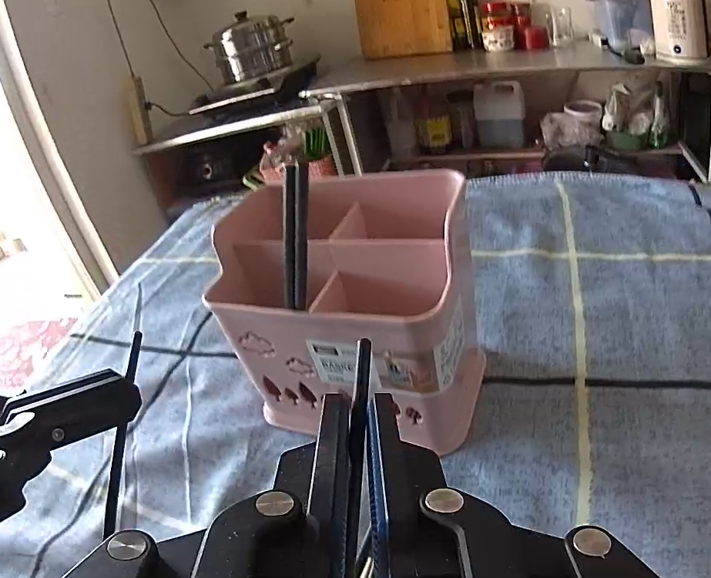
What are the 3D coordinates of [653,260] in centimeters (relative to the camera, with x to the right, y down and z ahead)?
(26.5, -2.6, 36.2)

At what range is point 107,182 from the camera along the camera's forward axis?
133.6cm

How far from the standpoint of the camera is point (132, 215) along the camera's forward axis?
1.446 meters

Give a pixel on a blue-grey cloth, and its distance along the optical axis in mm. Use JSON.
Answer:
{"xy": [664, 467], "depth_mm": 214}

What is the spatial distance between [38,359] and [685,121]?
104.32 inches

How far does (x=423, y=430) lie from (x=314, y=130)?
1183mm

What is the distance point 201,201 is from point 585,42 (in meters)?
1.355

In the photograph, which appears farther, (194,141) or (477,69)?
(194,141)

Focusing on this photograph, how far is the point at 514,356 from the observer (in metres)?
0.319

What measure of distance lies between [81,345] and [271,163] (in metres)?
1.005

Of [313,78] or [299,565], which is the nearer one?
[299,565]

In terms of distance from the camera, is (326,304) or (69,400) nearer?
(69,400)

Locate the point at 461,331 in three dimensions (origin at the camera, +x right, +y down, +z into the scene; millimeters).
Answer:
(59, 24, 262)

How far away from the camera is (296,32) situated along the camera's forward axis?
4.964 feet

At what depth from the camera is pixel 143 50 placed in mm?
1379

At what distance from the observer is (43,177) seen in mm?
1189

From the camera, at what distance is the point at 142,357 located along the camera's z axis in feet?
1.389

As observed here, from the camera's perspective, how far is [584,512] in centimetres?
21.1
